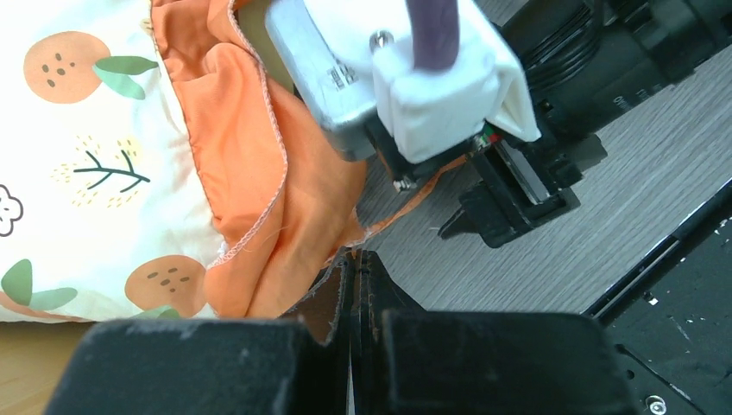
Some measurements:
How far apart are the point at (464,72) and the point at (690,46) in real space, point to point in inches?
Answer: Approximately 3.8 inches
How far apart are the point at (636,287) and the point at (697,389) in real space, point to point in inches?
Answer: Approximately 2.7 inches
How far apart are the point at (690,93) and the point at (615,299) in real space, point to point in inches?
Answer: Approximately 5.1 inches
is the camera less than 1 inch away from the point at (464,72)
Answer: No
Distance of the point at (690,93) from the lens in inches?
Answer: Approximately 8.4 inches
Estimate the distance between the camera and the point at (697,389). (in inches)
Answer: Approximately 8.8 inches
For this image, is the camera closer to the point at (636,287) or not, when compared with the point at (690,46)?
Answer: No
